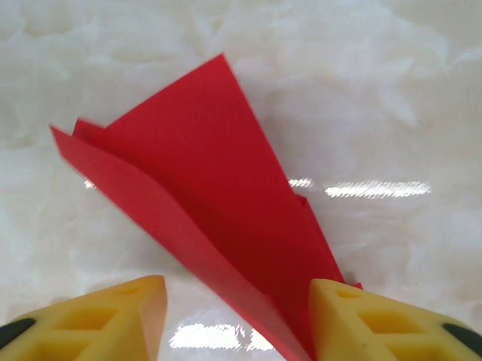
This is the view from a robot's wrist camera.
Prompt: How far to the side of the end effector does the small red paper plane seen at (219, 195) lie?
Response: It's 0.7 cm to the left.

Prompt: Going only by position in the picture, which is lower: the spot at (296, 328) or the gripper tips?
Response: In the picture, the spot at (296, 328) appears lower than the gripper tips.

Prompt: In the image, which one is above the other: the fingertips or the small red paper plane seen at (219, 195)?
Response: In the image, the small red paper plane seen at (219, 195) is above the fingertips.

